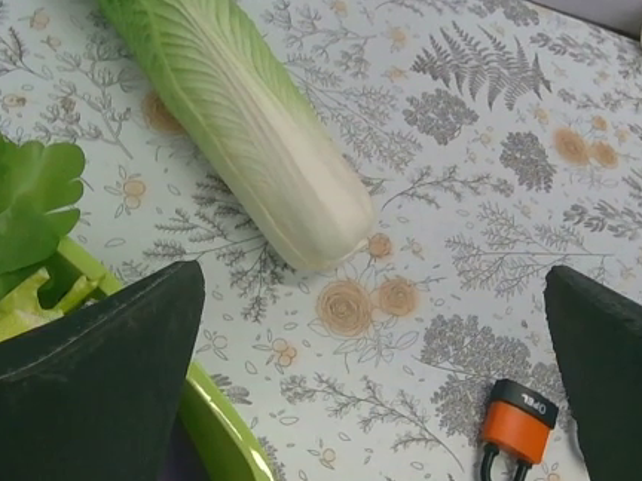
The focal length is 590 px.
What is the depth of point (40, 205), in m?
0.262
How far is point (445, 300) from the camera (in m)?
0.427
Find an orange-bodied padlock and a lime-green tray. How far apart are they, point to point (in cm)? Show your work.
Orange-bodied padlock: pixel (519, 417), depth ~ 38.3 cm
Lime-green tray: pixel (229, 450), depth ~ 26.5 cm
Gap in the image plane ~ 16.3 cm
Depth gap = 38.3 - 26.5 = 11.8 cm
Distance = sqrt(gap in the image plane**2 + depth gap**2) = sqrt(16.3**2 + 11.8**2) = 20.1 cm
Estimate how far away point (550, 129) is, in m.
0.553
